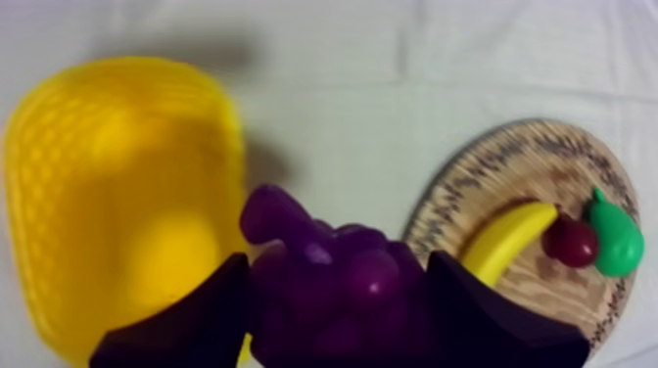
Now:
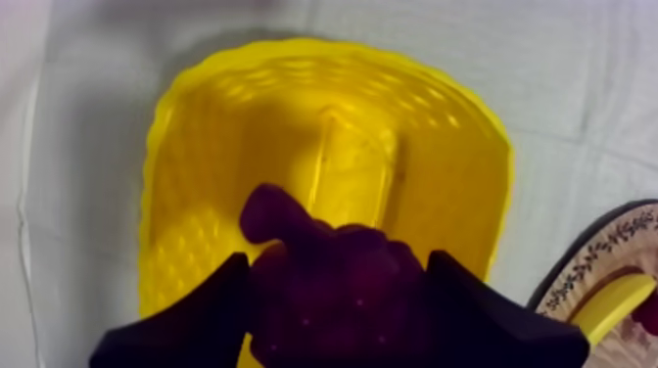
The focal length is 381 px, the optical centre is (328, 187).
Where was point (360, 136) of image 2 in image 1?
[176, 133]
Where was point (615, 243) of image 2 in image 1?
[482, 176]
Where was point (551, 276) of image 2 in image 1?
[407, 223]
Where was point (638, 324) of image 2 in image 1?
[557, 261]
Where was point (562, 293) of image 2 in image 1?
[429, 239]
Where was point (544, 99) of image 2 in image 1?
[347, 52]
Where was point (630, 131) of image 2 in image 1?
[467, 57]
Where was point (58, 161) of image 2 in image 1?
out of view
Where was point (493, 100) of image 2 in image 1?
[290, 68]
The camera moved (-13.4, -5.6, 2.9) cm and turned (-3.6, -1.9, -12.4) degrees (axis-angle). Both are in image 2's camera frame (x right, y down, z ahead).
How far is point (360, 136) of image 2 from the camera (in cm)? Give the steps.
In image 1: (176, 133)
Lens distortion: too large to triangulate
Depth by eye ≈ 28.8 cm
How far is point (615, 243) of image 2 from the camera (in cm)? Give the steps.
In image 1: (482, 176)
Lens distortion: too large to triangulate
Depth by eye ≈ 29.6 cm
